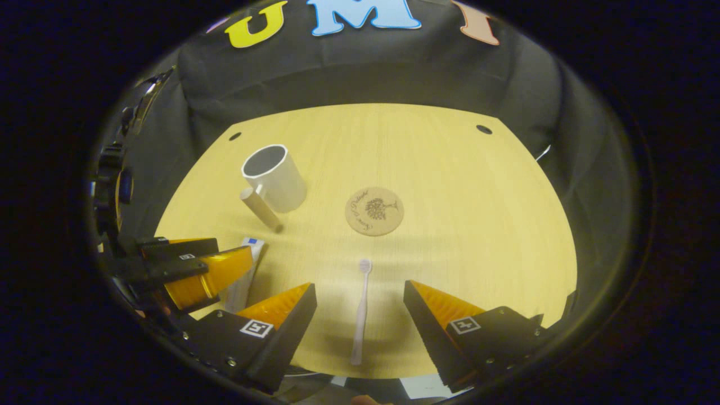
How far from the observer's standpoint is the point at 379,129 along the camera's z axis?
43.1 cm

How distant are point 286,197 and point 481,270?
0.31 m

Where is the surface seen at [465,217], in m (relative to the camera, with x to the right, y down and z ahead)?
(0.167, 0.018, 0.255)

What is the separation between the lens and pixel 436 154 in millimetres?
354

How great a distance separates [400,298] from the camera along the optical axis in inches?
7.63

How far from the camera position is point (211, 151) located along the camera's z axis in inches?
20.11

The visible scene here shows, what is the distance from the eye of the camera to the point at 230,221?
285 mm

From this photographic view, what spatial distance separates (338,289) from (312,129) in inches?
18.32

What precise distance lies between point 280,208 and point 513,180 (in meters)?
0.48

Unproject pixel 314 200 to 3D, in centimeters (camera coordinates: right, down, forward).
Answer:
(-7.8, -1.4, 29.7)

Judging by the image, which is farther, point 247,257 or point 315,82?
point 315,82

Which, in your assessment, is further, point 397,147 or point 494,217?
point 397,147

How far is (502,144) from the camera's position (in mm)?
377

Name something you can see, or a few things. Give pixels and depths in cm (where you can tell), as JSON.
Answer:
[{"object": "tube", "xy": [243, 275]}, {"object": "coaster", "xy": [374, 211], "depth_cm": 27.0}, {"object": "toothbrush", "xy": [360, 315], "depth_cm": 18.1}]

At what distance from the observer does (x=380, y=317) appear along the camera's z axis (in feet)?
0.59

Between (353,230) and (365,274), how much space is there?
2.93 inches

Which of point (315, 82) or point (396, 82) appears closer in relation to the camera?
point (396, 82)

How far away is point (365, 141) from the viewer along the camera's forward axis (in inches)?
15.65
